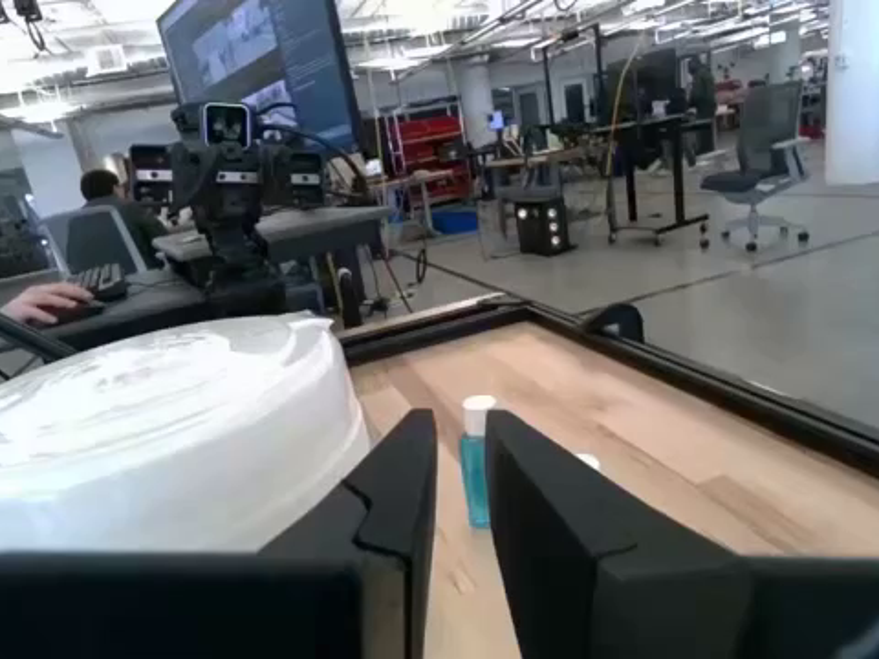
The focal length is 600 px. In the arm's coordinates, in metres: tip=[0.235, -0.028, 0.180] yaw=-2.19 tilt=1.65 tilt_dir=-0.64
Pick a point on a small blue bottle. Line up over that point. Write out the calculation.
Small blue bottle: at (473, 496)
Spot straight below the gripper: below the picture
Gap right in the picture ≈ 0.006 m
Gap up in the picture ≈ 0.265 m
Picture right, in the arm's axes = (cos(yaw), sin(yaw)) = (cos(-2.19), sin(-2.19)) = (-0.580, -0.814)
Picture up, in the arm's axes = (-sin(yaw), cos(yaw)) = (0.814, -0.580)
Move = gap right × picture right + gap up × picture up = 0.006 × (-0.580, -0.814) + 0.265 × (0.814, -0.580) = (0.212, -0.159) m
Target = tip + move = (0.235, -0.028) + (0.212, -0.159) = (0.447, -0.187) m
Distance to move = √(0.212² + (-0.159)²) = 0.265 m
Lined up already (within 0.02 m)? 0.265 ≥ 0.02, so no
